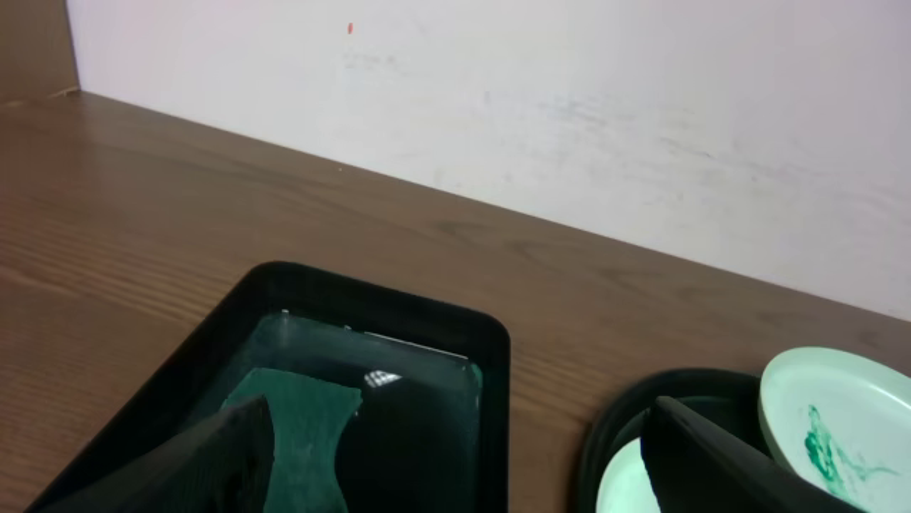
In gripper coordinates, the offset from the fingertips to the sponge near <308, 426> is 3.1 inches to the left, 4.5 inches down and 4.2 inches forward.
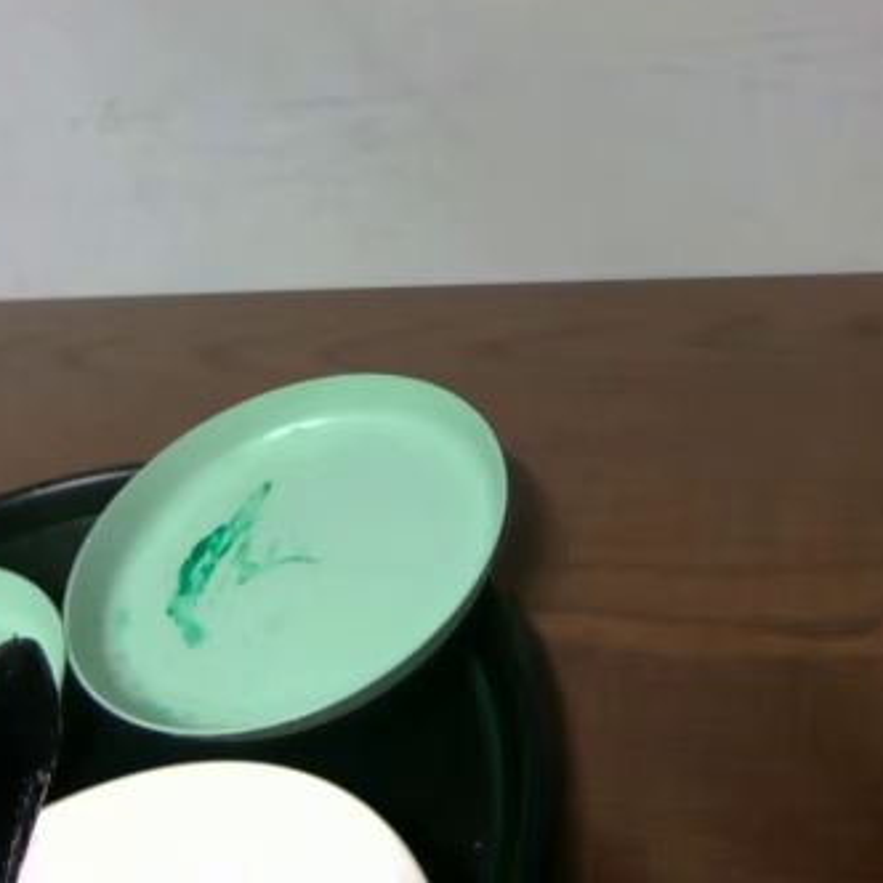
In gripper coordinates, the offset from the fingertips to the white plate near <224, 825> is 2.9 inches to the left, 5.9 inches down and 4.2 inches forward.
